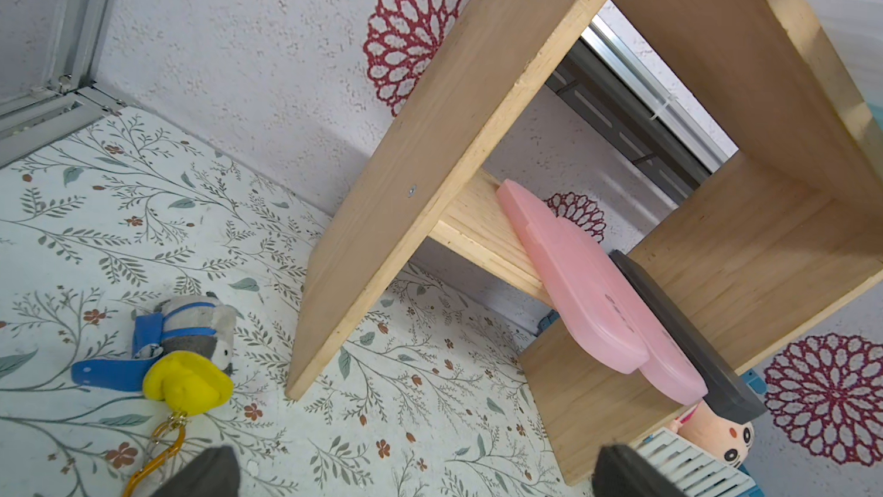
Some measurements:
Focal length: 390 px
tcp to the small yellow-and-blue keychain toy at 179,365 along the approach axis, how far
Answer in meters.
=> 0.151 m
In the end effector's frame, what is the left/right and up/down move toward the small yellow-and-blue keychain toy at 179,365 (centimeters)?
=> 17.6 cm to the left and 11.1 cm down
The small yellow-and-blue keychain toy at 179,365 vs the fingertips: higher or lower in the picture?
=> higher
